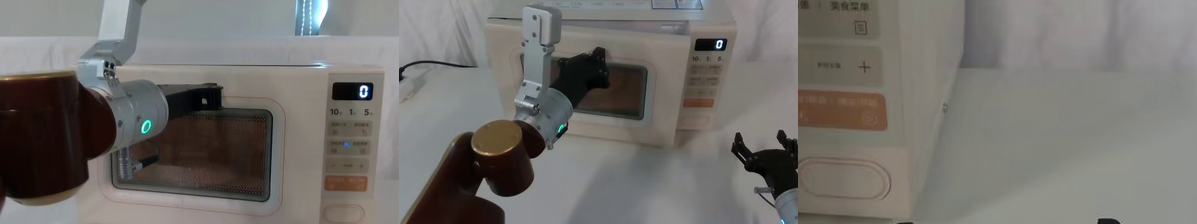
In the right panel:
At full length, the button at column 842, row 180 measures close to 55 millimeters.
The range from the camera to the button at column 842, row 180 is 267 millimeters.
